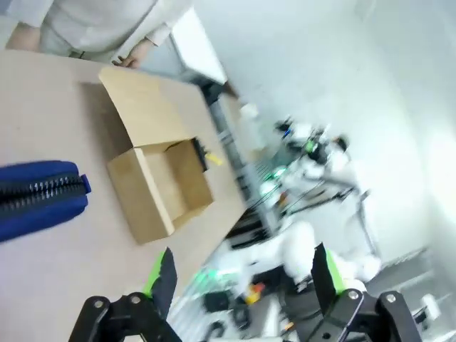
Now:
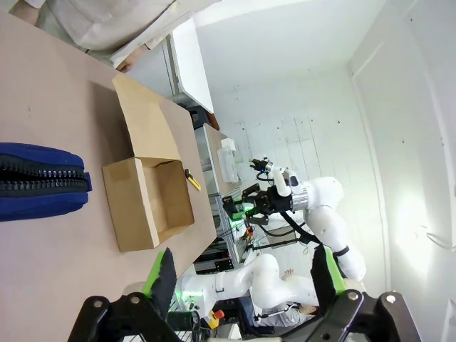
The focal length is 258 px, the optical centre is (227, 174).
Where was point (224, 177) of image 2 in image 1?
[249, 146]
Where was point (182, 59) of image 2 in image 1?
[181, 35]
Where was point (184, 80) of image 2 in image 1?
[186, 56]
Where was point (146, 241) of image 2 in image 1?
[160, 230]
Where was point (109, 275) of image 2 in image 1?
[128, 271]
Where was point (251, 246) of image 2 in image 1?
[286, 212]
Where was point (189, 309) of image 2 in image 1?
[223, 288]
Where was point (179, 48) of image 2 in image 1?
[176, 25]
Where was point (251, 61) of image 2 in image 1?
[258, 24]
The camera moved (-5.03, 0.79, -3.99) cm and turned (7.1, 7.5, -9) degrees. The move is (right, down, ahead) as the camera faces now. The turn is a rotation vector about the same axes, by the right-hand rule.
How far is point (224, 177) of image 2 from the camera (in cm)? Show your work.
In image 1: (249, 146)
Lens distortion: small
Without the rotation = (249, 146) rotated by (-7.1, -7.5, 9) degrees = (217, 179)
Disparity in x = 217 − 224 = -7 px, too small to triangulate
Depth by eye ≈ 218.9 cm
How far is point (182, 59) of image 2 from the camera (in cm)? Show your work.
In image 1: (181, 35)
Lens distortion: too large to triangulate
Depth by eye ≈ 123.2 cm
